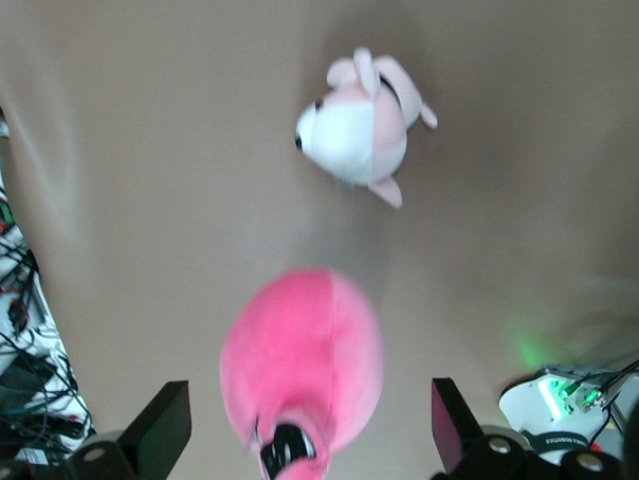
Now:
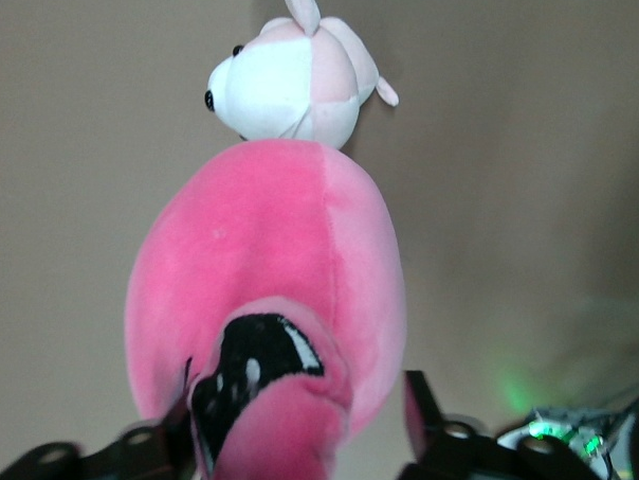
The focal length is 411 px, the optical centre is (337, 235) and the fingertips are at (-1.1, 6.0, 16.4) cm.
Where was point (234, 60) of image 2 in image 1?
[317, 117]
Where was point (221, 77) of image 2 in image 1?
[308, 128]
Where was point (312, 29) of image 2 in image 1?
[374, 95]
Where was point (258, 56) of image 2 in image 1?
[335, 115]
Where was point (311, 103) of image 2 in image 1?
[373, 151]
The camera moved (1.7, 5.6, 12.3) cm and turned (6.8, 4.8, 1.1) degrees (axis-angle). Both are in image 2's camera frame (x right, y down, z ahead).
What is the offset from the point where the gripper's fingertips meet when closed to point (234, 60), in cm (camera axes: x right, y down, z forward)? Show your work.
Match in image 1: (317, 117)
Lens distortion: small
Without the rotation = (317, 117) rotated by (-6.8, -4.8, -1.1) degrees = (281, 168)
Parallax in y = 168 - 60 = 108 px
Pixels from centre = 168 - 235 = -67 px
Depth = (focal length * move down - pixels from centre * move ahead) / parallax = (411 * 5.6 - (-67) * 12.3) / 108 = (2301.6 - (-824.1)) / 108 = 3125.7 / 108 = 28.9 cm
Right of the camera = (x - centre x) * depth / focal length = (234 - 337) * 28.9 / 411 = -7.2 cm
Down from the camera = (y - centre y) * depth / focal length = (60 - 235) * 28.9 / 411 = -12.3 cm
Offset = (right, down, depth) - fingertips = (-7.2, -12.3, 28.9) - (-1.1, 6.0, 16.4) = (-6.1, -18.3, 12.5) cm
Would closing now pinch that exact spot? no
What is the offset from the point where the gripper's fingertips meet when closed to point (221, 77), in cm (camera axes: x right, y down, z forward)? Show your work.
Match in image 1: (308, 128)
Lens distortion: small
Without the rotation = (308, 128) rotated by (-6.8, -4.8, -1.1) degrees = (273, 179)
Parallax in y = 179 - 77 = 102 px
Pixels from centre = 179 - 235 = -56 px
Depth = (focal length * move down - pixels from centre * move ahead) / parallax = (411 * 5.6 - (-56) * 12.3) / 102 = (2301.6 - (-688.8)) / 102 = 2990.4 / 102 = 29.3 cm
Right of the camera = (x - centre x) * depth / focal length = (221 - 337) * 29.3 / 411 = -8.3 cm
Down from the camera = (y - centre y) * depth / focal length = (77 - 235) * 29.3 / 411 = -11.3 cm
Offset = (right, down, depth) - fingertips = (-8.3, -11.3, 29.3) - (-1.1, 6.0, 16.4) = (-7.2, -17.3, 12.9) cm
Would closing now pinch that exact spot? no
